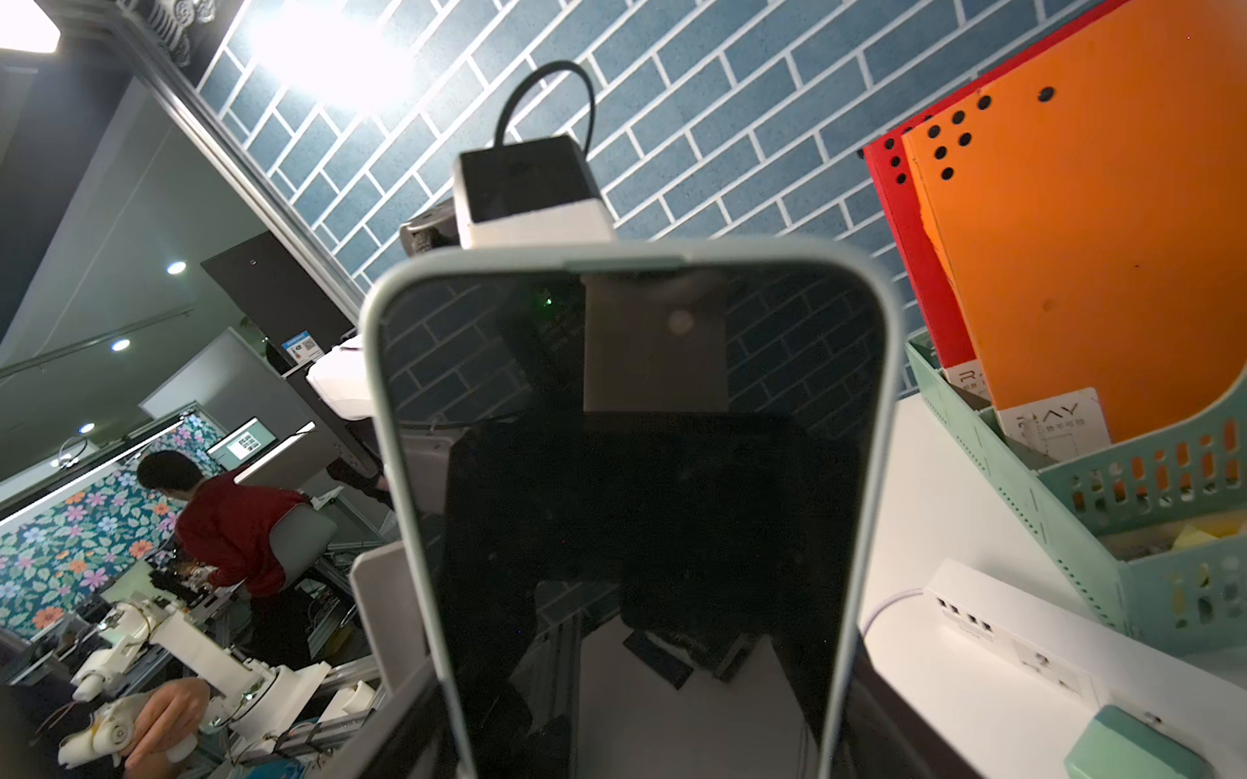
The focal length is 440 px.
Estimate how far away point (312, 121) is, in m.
0.576
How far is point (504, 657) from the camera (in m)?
0.073
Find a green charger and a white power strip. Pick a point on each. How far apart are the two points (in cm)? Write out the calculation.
Green charger: pixel (1119, 750), depth ≈ 23.9 cm
White power strip: pixel (1093, 663), depth ≈ 25.5 cm
Difference across the image ≈ 3.6 cm
Depth difference = 25.5 − 23.9 = 1.6 cm
Straight-line distance = √(difference across the image² + depth difference²) = √(3.6² + 1.6²) = 3.9 cm
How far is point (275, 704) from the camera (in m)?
0.788
